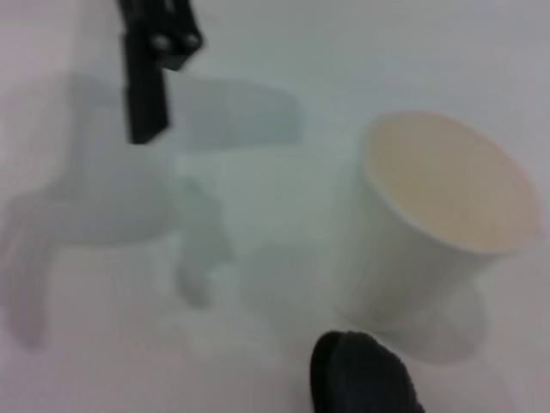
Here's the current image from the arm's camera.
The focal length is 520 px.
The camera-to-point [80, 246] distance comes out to 251 mm.
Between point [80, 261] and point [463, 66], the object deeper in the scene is point [463, 66].
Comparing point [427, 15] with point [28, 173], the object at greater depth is point [427, 15].
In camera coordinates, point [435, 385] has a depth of 255 mm.
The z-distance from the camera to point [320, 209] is 307 mm.
